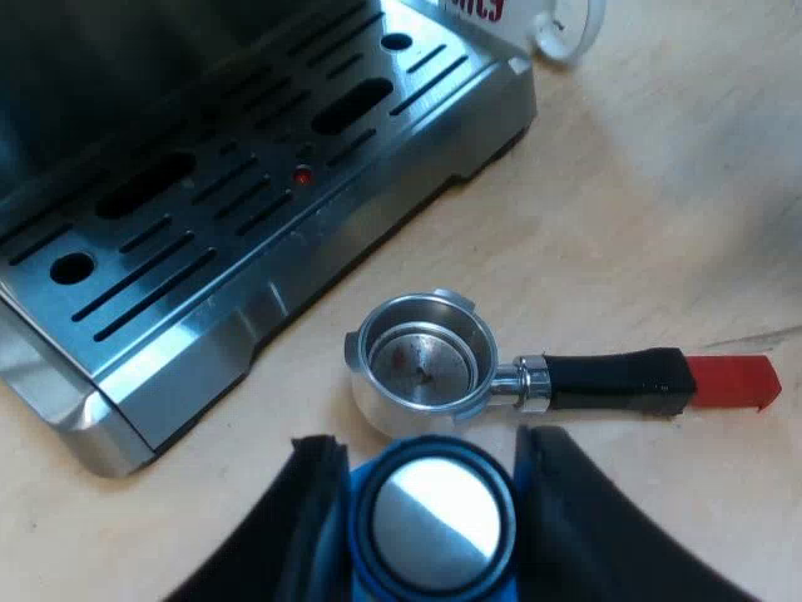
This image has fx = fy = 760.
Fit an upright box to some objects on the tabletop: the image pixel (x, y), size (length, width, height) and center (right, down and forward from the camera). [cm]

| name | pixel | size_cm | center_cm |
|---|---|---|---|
| metal portafilter | [419, 363] | [20.0, 6.0, 6.8] | [7.7, 2.8, 34.7] |

